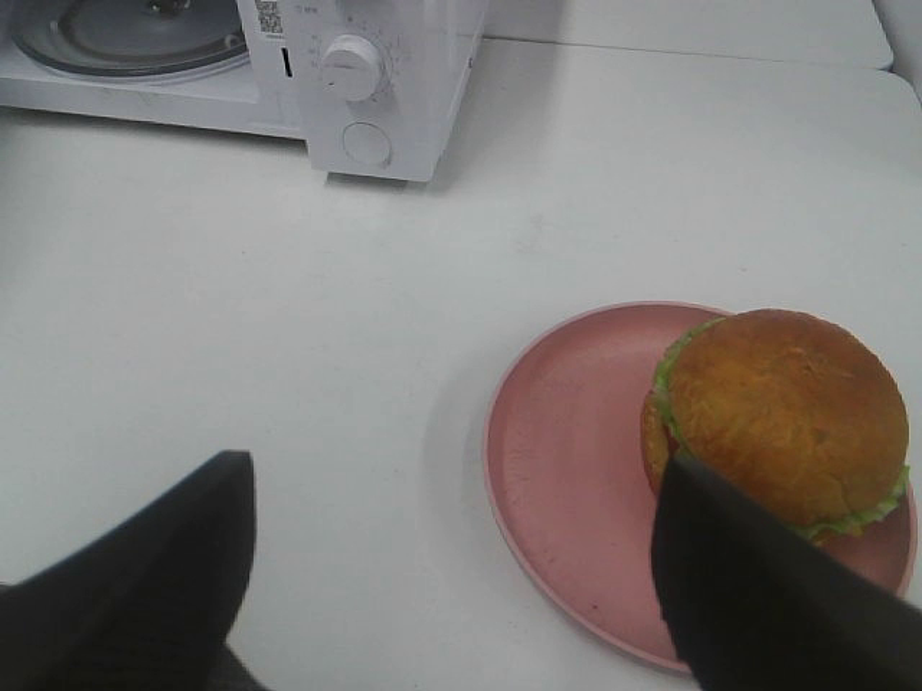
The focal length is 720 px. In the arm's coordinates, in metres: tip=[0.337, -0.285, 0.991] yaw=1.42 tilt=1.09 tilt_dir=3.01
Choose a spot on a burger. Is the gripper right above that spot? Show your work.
Burger: at (787, 409)
Going straight down, the gripper lands: below the image
Error right in the image ≈ 0.124 m
Error up in the image ≈ 0.102 m
Image right, in the arm's axes = (cos(yaw), sin(yaw)) = (cos(1.42), sin(1.42)) = (0.150, 0.989)
Image up, in the arm's axes = (-sin(yaw), cos(yaw)) = (-0.989, 0.150)
Move = error right × image right + error up × image up = 0.124 × (0.150, 0.989) + 0.102 × (-0.989, 0.150) = (-0.082, 0.138) m
New position = tip + move = (0.337, -0.285) + (-0.082, 0.138) = (0.255, -0.147) m
Length of the move = √((-0.082)² + 0.138²) = 0.161 m
Lined up (within 0.02 m)? 0.161 ≥ 0.02, so no
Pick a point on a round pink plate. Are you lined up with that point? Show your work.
Round pink plate: at (562, 431)
Going straight down, the gripper lands: below the image
Error right in the image ≈ 0.052 m
Error up in the image ≈ 0.157 m
Image right, in the arm's axes = (cos(yaw), sin(yaw)) = (cos(1.42), sin(1.42)) = (0.150, 0.989)
Image up, in the arm's axes = (-sin(yaw), cos(yaw)) = (-0.989, 0.150)
Move = error right × image right + error up × image up = 0.052 × (0.150, 0.989) + 0.157 × (-0.989, 0.150) = (-0.147, 0.075) m
New position = tip + move = (0.337, -0.285) + (-0.147, 0.075) = (0.190, -0.210) m
Length of the move = √((-0.147)² + 0.075²) = 0.165 m
Lined up (within 0.02 m)? 0.165 ≥ 0.02, so no
